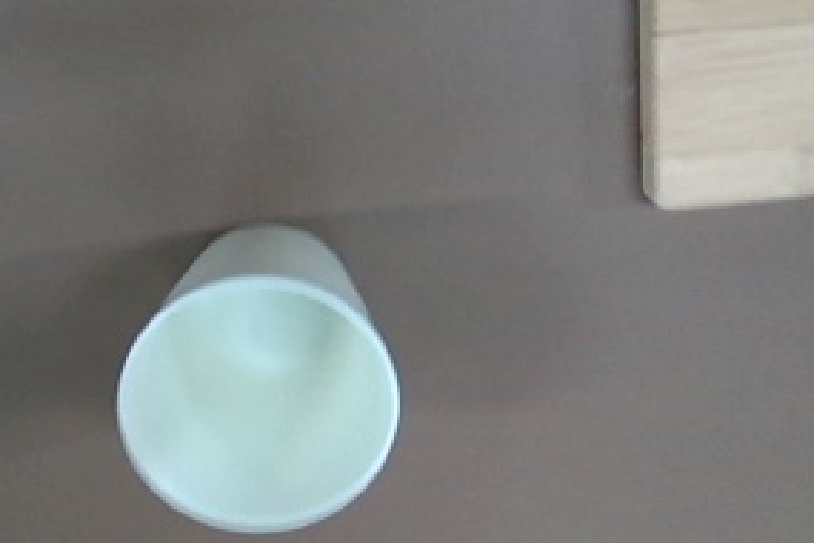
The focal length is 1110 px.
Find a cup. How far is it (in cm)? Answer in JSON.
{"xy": [264, 330], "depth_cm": 37.8}
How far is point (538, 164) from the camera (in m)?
0.358
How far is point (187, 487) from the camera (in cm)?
31.6
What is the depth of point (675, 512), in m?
0.402
